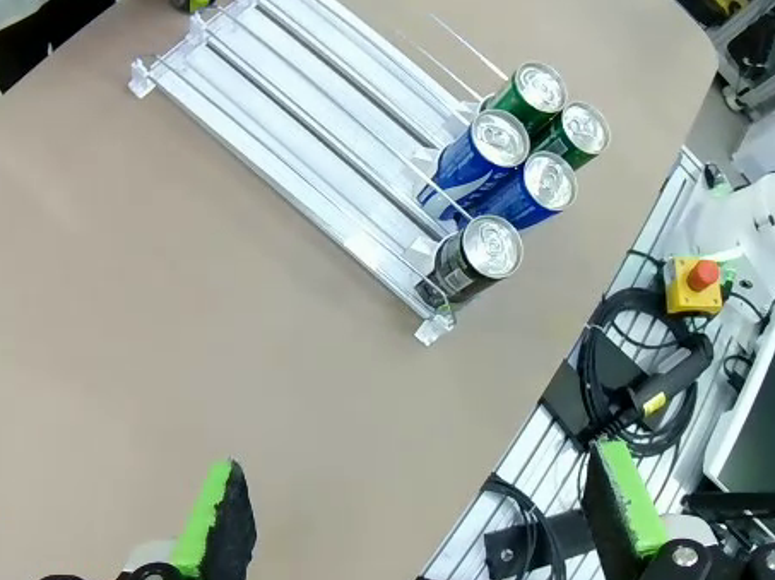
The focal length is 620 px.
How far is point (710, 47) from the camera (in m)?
0.817
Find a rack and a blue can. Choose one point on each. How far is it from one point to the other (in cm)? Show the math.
Rack: pixel (339, 120), depth ≈ 59.3 cm
Blue can: pixel (495, 146), depth ≈ 47.6 cm
Difference across the image ≈ 14.0 cm
Depth difference = 59.3 - 47.6 = 11.7 cm
Distance = √(difference across the image² + depth difference²) = √(14.0² + 11.7²) = 18.2 cm
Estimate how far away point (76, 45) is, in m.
0.540
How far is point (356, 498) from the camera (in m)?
0.525
